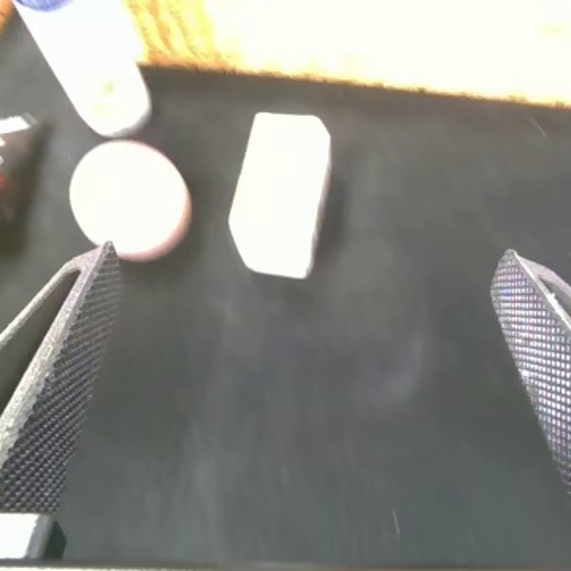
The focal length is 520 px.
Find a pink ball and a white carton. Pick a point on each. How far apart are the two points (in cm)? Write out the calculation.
Pink ball: pixel (129, 197), depth ≈ 29.5 cm
White carton: pixel (283, 192), depth ≈ 28.5 cm
Gap across the image ≈ 8.8 cm
Depth gap = 29.5 - 28.5 = 1.0 cm
Total distance = √(gap across the image² + depth gap²) = √(8.8² + 1.0²) = 8.9 cm
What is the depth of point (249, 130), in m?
0.356
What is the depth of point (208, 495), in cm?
26.0
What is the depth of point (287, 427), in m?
0.269
